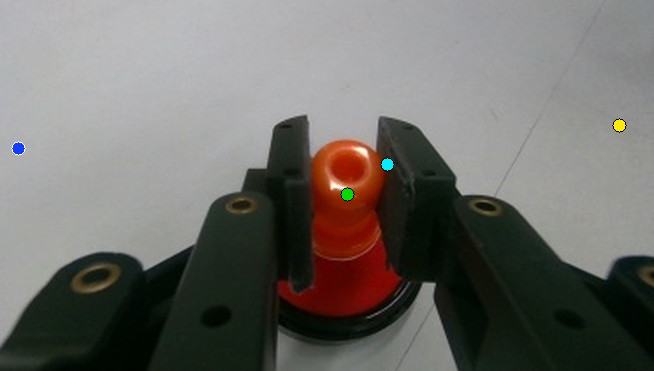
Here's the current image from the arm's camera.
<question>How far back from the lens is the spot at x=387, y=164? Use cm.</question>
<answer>9.8</answer>
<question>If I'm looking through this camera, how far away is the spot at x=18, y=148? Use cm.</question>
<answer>14.7</answer>
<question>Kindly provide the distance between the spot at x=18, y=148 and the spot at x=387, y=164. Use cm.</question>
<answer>14.7</answer>
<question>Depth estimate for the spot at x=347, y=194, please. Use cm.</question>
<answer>9.8</answer>
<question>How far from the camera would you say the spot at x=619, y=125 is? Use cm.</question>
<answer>20.4</answer>
